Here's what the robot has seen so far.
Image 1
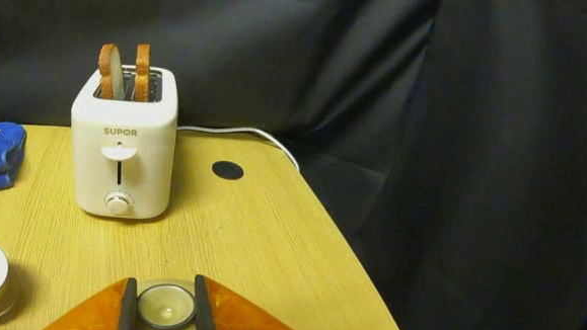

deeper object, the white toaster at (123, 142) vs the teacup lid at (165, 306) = white toaster
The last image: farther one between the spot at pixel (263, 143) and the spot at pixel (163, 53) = spot at pixel (263, 143)
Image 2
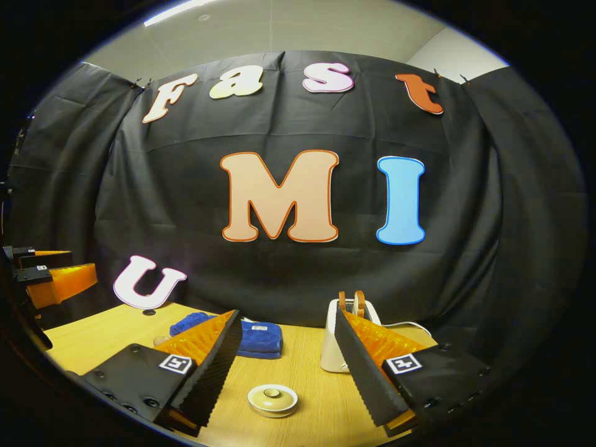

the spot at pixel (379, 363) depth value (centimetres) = 6.7
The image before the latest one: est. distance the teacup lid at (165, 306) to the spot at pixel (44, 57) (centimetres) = 58.1
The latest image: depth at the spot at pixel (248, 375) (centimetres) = 32.7
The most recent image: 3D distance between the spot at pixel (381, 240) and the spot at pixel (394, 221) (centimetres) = 7.9
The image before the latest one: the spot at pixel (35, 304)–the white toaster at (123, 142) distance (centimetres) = 22.5
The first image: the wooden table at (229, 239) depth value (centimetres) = 41.7
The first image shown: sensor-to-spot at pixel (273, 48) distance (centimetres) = 56.1
